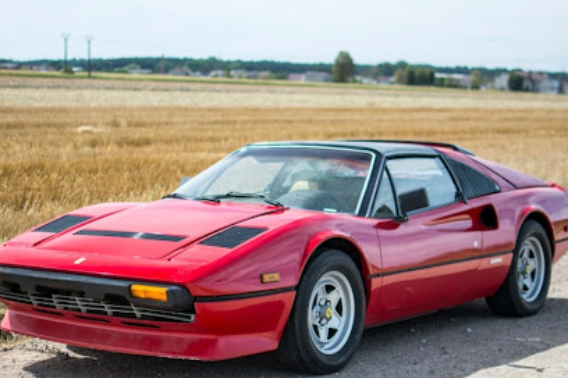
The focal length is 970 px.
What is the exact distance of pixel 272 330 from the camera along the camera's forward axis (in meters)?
4.82

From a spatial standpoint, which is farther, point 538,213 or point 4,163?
point 4,163

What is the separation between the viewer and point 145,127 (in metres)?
29.0

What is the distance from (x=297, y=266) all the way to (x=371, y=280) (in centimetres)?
67

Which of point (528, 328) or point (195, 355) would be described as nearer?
point (195, 355)

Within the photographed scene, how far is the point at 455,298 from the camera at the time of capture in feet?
20.6

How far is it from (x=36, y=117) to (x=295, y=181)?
24.9 meters

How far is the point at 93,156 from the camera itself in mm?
16750

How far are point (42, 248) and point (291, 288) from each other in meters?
1.34

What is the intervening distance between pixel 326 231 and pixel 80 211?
5.03 feet

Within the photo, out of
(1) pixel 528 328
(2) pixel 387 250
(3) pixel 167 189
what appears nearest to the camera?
(2) pixel 387 250

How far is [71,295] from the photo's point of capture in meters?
4.77

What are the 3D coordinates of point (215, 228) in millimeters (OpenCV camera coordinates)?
(-358, 206, 5035)

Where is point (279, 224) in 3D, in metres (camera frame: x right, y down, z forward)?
(-0.03, 0.18, 5.01)

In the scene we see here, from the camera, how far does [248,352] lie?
4.71 metres

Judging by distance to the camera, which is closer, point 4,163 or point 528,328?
point 528,328

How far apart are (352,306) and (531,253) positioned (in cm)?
236

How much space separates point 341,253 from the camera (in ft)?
17.1

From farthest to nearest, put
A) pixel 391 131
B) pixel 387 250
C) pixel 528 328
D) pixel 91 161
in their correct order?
1. pixel 391 131
2. pixel 91 161
3. pixel 528 328
4. pixel 387 250

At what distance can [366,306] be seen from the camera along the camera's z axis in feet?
17.9

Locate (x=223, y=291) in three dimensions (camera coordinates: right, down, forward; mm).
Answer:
(-287, 485, 4584)

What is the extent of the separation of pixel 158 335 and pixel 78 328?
46cm

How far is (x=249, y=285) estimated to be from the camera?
15.4 feet
